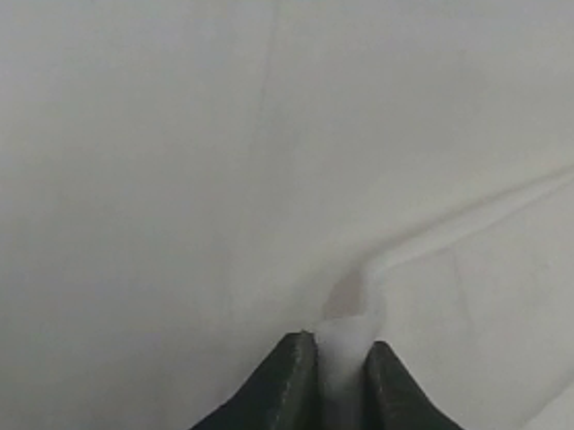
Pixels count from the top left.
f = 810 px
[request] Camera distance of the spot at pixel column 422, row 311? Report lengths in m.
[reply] 0.166 metres.
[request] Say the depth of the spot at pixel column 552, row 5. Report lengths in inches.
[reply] 7.4 inches.
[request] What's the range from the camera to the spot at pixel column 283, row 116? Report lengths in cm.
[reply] 16.4 centimetres.
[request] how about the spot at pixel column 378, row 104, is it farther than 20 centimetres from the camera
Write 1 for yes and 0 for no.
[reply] 0
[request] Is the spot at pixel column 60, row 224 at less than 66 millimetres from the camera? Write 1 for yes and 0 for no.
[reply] 0
